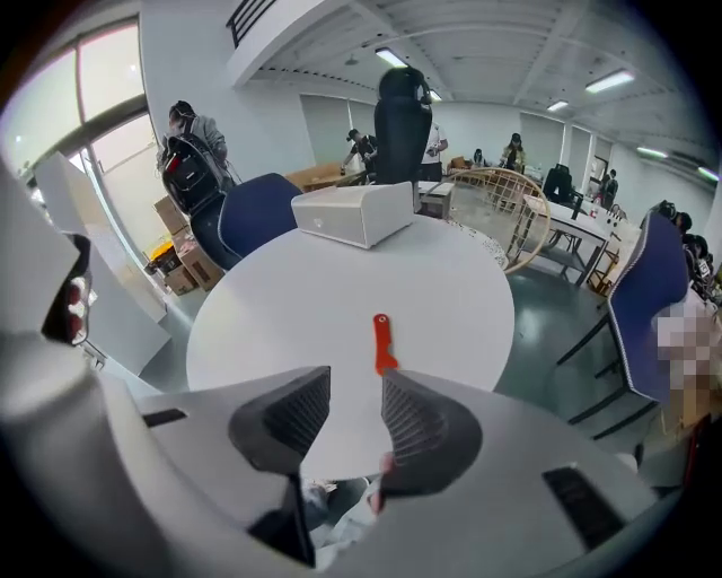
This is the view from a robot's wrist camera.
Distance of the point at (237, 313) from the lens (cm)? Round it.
22 cm.

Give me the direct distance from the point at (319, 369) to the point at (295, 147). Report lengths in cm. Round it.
365 cm.

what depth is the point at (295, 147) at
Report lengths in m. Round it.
2.46 m.

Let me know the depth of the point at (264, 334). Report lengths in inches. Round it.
7 in.

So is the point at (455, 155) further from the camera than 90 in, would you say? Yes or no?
Yes.

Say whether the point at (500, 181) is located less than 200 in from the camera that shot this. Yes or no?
Yes.

